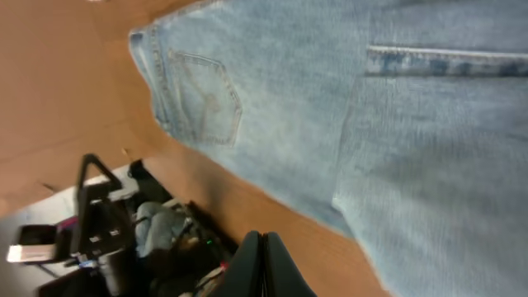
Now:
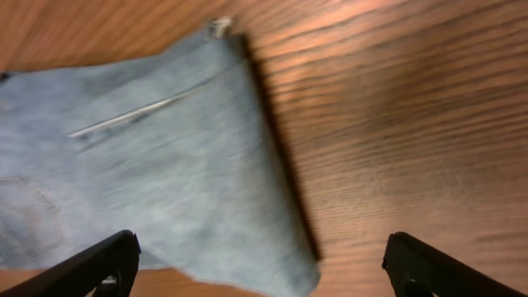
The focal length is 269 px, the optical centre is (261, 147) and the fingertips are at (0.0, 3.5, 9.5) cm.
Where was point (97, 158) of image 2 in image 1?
[395, 95]
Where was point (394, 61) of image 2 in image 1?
out of view
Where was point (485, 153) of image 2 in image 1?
out of view
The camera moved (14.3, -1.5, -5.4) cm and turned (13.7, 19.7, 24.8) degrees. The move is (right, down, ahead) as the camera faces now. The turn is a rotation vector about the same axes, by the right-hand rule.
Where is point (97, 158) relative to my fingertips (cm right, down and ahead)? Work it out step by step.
Same point in image 1: (395, 95)
Lens distortion: small
With the camera's turn undone = (395, 95) rotated by (-13.7, -19.7, -24.8) degrees = (276, 134)
Parallax in x = 276 - 97 = 179 px
Pixels from centre = 276 - 261 = 15 px
Depth = (focal length * move right - pixels from centre * move ahead) / parallax = (269 * 14.3 - 15 * (-5.4)) / 179 = (3846.7 - (-81)) / 179 = 3927.7 / 179 = 21.9 cm
Right of the camera ~ -13.5 cm
Down from the camera ~ 0.9 cm
From the fingertips = (right, down, depth) - fingertips = (-13.5, 0.9, 21.9) - (0.0, 3.5, 9.5) = (-13.5, -2.6, 12.4) cm
Would closing now pinch that exact spot? no
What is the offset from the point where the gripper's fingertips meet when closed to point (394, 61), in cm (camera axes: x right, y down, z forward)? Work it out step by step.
Same point in image 1: out of view, so can't triangulate
Depth ~ 14.9 cm
Right of the camera = (x - centre x) * depth / focal length = (394 - 261) * 14.9 / 269 = 7.4 cm
Down from the camera = (y - centre y) * depth / focal length = (61 - 147) * 14.9 / 269 = -4.8 cm
From the fingertips = (right, down, depth) - fingertips = (7.4, -4.8, 14.9) - (0.0, 3.5, 9.5) = (7.4, -8.3, 5.4) cm
Would closing now pinch that exact spot? no
